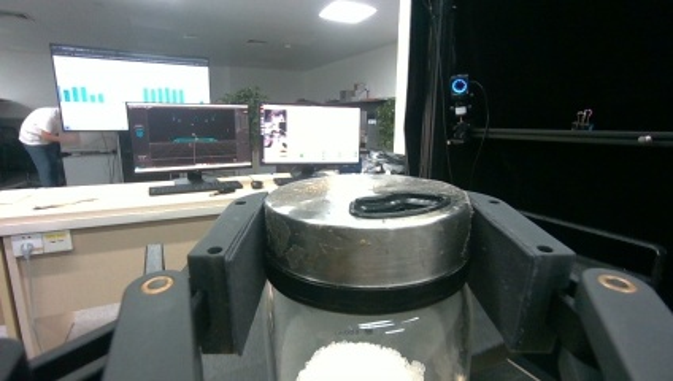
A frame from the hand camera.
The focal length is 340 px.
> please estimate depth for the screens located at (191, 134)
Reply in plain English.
162.7 cm.
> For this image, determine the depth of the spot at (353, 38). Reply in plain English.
464.5 cm.
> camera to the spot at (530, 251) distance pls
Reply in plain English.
The camera is 7.0 cm from the spot at (530, 251).
